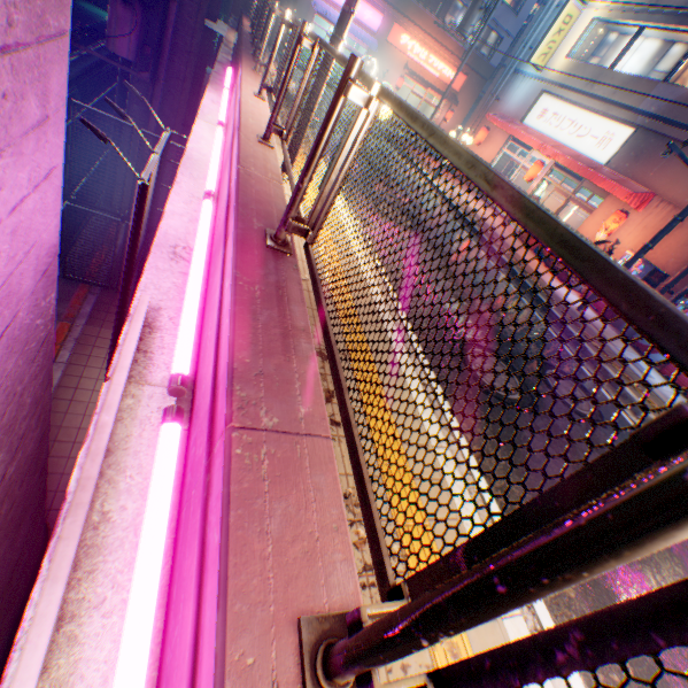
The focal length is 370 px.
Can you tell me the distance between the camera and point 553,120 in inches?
660

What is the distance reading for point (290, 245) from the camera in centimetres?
286

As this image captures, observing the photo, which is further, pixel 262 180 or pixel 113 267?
pixel 113 267

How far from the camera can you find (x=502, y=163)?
64.7ft

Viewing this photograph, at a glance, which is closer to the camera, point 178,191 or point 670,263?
point 178,191

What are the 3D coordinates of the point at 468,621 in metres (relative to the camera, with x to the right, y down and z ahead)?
(0.24, 0.54, 0.72)

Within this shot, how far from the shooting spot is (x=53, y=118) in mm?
2257

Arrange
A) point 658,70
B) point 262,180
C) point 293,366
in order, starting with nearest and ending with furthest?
point 293,366
point 262,180
point 658,70

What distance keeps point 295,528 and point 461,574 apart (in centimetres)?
77

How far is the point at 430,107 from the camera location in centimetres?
3182

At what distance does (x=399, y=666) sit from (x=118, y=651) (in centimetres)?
150

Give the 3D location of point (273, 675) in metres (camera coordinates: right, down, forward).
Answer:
(-0.19, 0.92, 1.04)

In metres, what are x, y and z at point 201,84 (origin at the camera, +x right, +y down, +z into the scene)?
(-8.70, -15.88, 22.33)

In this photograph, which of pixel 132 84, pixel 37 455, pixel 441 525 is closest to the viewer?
pixel 441 525

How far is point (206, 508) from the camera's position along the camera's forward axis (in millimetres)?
1522

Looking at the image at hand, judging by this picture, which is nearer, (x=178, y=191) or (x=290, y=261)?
(x=290, y=261)

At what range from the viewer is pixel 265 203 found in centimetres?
328

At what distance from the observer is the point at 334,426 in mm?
3185

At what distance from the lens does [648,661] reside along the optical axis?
3.26m

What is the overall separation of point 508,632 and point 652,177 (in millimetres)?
16027

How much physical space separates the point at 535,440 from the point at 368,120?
15.1 ft

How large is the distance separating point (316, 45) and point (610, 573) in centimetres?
640

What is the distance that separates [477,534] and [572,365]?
27.6ft
